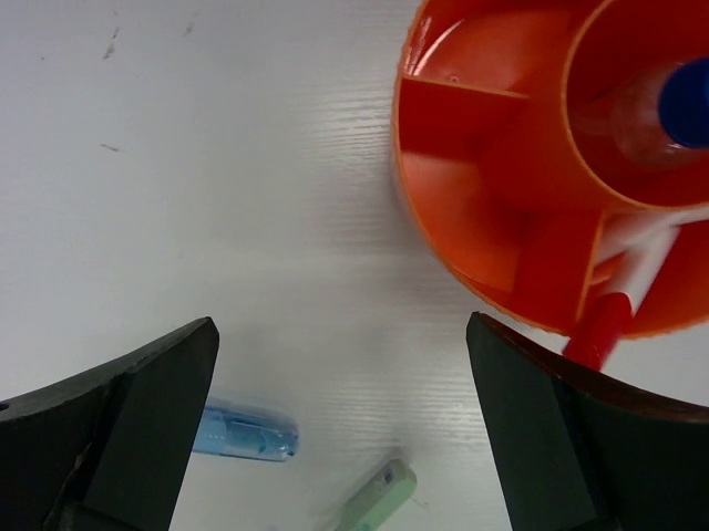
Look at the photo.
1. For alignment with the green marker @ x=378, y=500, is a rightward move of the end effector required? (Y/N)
Y.
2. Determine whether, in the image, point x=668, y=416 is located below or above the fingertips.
Below.
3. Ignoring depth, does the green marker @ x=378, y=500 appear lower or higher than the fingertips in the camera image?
Lower.
